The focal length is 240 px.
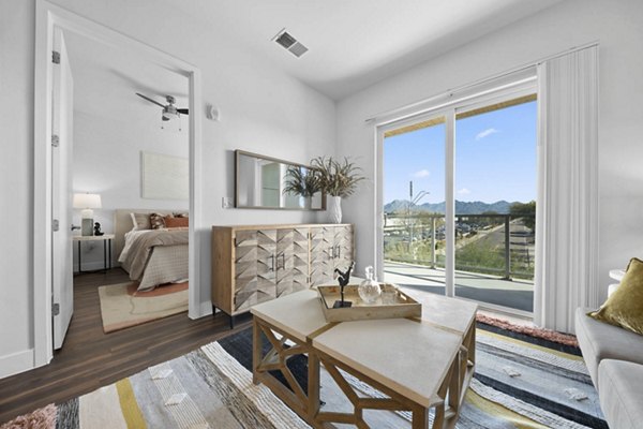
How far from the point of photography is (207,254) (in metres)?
2.30

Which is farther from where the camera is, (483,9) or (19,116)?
(483,9)

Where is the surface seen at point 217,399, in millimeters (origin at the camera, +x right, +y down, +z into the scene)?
(-535, 946, 1241)

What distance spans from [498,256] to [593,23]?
81.0 inches

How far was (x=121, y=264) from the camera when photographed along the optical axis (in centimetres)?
424

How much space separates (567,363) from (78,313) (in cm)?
392

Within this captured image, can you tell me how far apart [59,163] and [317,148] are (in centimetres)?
252

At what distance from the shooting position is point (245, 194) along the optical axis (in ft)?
8.44

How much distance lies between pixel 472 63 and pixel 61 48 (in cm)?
340

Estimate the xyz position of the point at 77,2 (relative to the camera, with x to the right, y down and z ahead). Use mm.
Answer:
(-1658, -1439, 1649)

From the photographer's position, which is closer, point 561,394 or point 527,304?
point 561,394

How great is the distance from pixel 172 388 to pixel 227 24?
289 centimetres

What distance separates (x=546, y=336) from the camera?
1865 mm

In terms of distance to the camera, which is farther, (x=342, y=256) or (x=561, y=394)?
(x=342, y=256)

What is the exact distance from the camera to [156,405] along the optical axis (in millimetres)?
1198

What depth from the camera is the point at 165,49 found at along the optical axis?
2.06 metres

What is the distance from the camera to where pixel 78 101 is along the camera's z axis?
3.69 metres

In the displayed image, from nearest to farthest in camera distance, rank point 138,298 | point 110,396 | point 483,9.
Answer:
1. point 110,396
2. point 483,9
3. point 138,298

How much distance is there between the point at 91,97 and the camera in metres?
3.55

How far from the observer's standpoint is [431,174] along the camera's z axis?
284 cm

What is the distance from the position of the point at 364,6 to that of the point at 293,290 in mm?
2656

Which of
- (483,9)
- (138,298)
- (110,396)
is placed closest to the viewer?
(110,396)

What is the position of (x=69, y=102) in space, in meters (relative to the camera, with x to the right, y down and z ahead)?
(-2.19, -0.97, 2.11)
